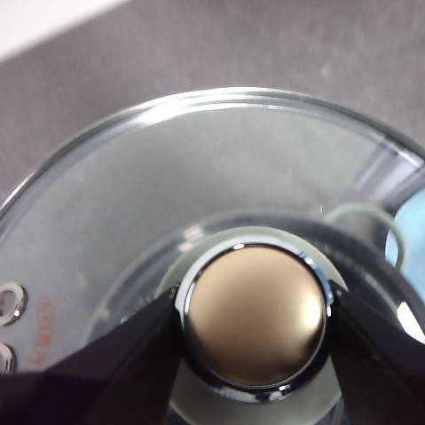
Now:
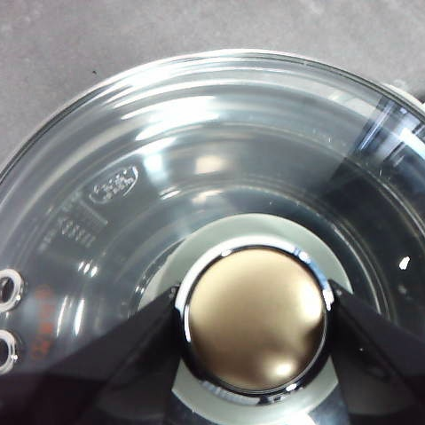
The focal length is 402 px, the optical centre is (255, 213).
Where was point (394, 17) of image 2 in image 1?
hidden
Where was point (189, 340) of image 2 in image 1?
moved
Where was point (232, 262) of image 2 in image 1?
moved
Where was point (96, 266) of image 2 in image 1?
hidden
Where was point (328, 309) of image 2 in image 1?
moved
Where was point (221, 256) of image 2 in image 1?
moved
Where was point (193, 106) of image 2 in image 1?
hidden
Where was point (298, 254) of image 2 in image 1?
moved
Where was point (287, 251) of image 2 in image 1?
moved
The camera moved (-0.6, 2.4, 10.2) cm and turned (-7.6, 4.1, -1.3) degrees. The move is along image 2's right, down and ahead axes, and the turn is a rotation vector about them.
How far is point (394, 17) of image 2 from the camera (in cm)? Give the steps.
Same point in image 1: hidden, so can't triangulate
Depth: about 38.5 cm
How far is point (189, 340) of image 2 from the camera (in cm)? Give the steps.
Same point in image 1: it moved, so can't triangulate
Depth: about 10.3 cm
